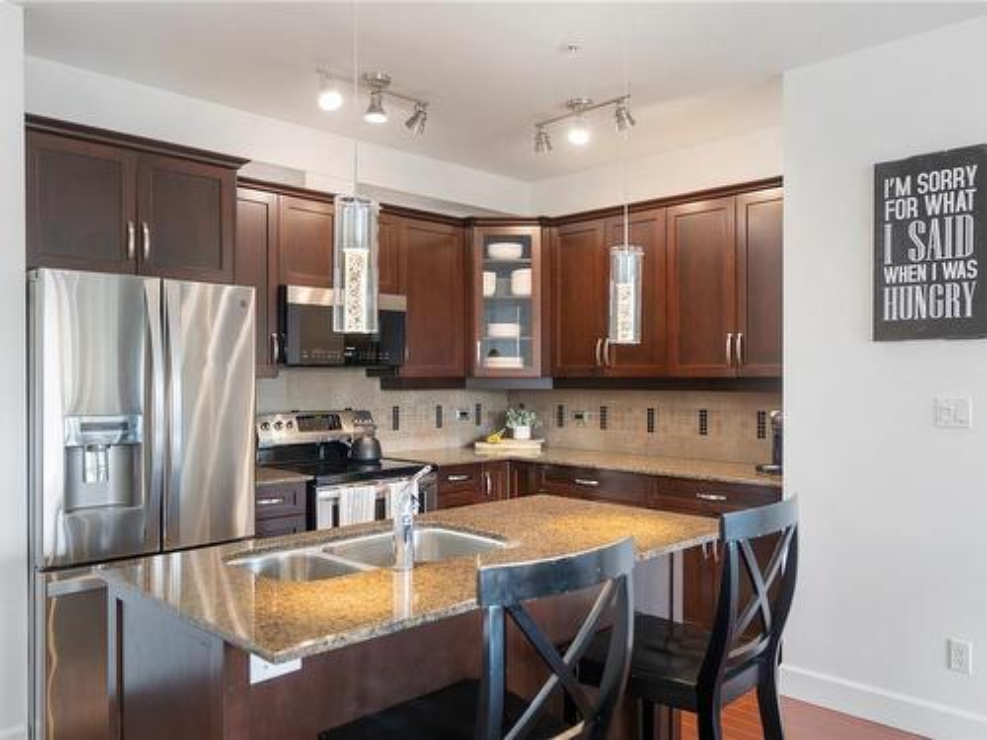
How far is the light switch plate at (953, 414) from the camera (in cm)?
292.4
